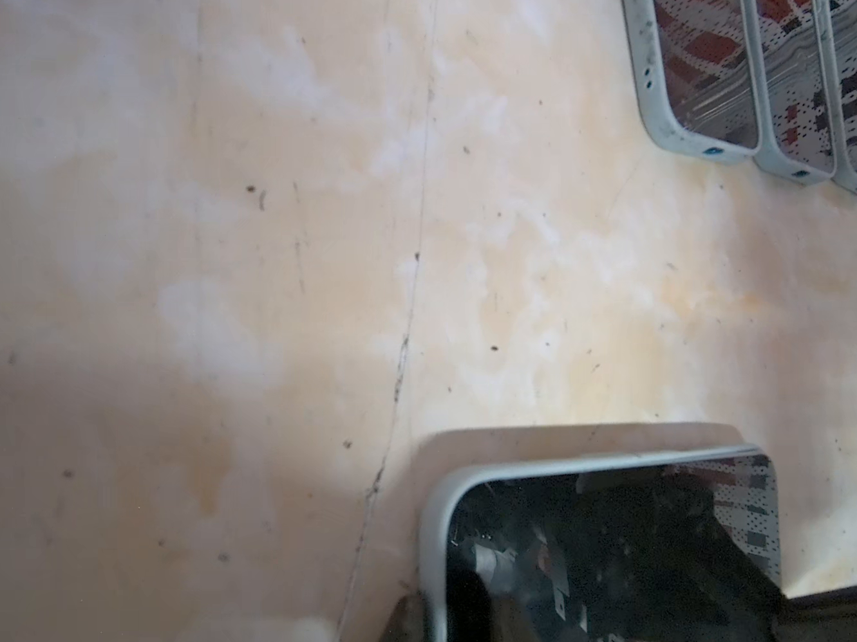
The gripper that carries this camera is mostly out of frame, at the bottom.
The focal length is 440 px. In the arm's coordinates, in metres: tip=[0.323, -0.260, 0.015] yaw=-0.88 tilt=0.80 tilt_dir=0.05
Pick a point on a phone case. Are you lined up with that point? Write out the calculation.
Phone case: pixel (431, 561)
Going straight down, the gripper lands at: (451, 623)
Gap right in the image ≈ -0.004 m
Gap up in the image ≈ 0.012 m
Image right, in the arm's axes = (cos(yaw), sin(yaw)) = (cos(-0.88), sin(-0.88)) = (0.637, -0.771)
Image up, in the arm's axes = (-sin(yaw), cos(yaw)) = (0.771, 0.637)
Move = gap right · image right + gap up · image up = -0.004 · (0.637, -0.771) + 0.012 · (0.771, 0.637) = (0.007, 0.011) m
New position = tip + move = (0.323, -0.260) + (0.007, 0.011) = (0.330, -0.249) m
Length of the move = √(0.007² + 0.011²) = 0.013 m
Lined up (within 0.02 m)? 0.013 < 0.02, so yes
